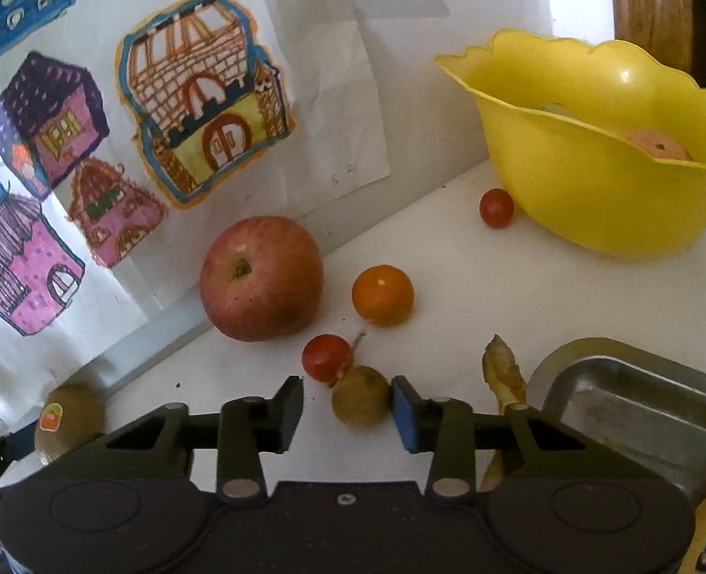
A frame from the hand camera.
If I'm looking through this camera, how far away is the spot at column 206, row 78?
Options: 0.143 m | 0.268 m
0.143 m

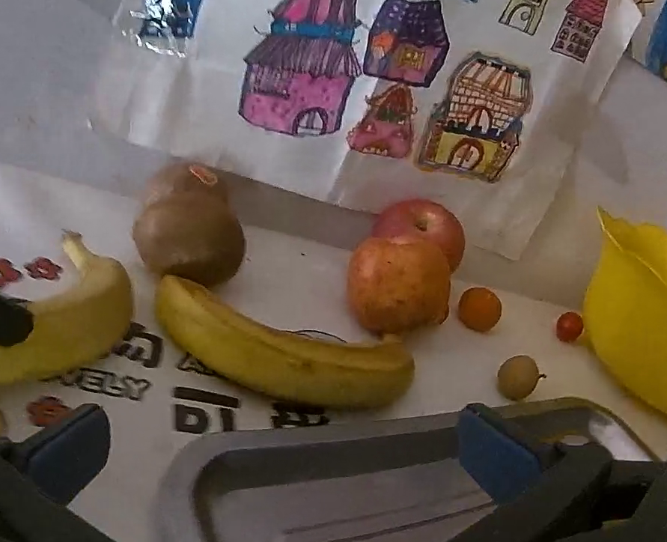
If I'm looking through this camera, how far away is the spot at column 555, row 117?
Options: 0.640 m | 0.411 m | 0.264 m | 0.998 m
0.411 m

